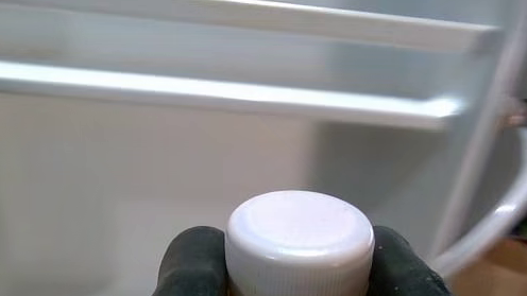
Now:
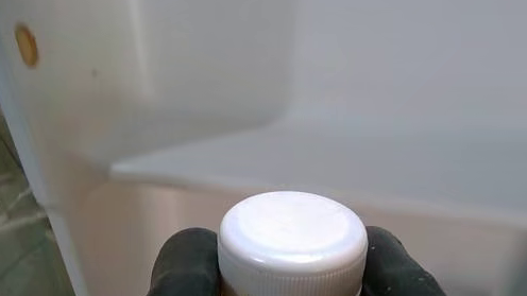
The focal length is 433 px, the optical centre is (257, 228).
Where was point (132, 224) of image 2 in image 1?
out of view
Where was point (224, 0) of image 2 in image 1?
[102, 254]
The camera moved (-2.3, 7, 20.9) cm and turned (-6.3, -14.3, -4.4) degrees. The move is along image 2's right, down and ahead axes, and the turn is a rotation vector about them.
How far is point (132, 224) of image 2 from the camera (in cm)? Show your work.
Same point in image 1: out of view, so can't triangulate
Depth: about 23.0 cm
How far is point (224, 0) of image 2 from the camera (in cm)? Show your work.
Same point in image 1: (102, 254)
Lens distortion: small
Without the rotation = (102, 254) rotated by (6.3, 14.3, 4.4) degrees = (216, 199)
Disparity in y = 199 - 0 = 199 px
Pixels from centre = 199 - 228 = -29 px
Depth = (focal length * move down - pixels from centre * move ahead) / disparity = (433 * 7 - (-29) * 20.9) / 199 = (3031 - (-606.1)) / 199 = 3637.1 / 199 = 18.3 cm
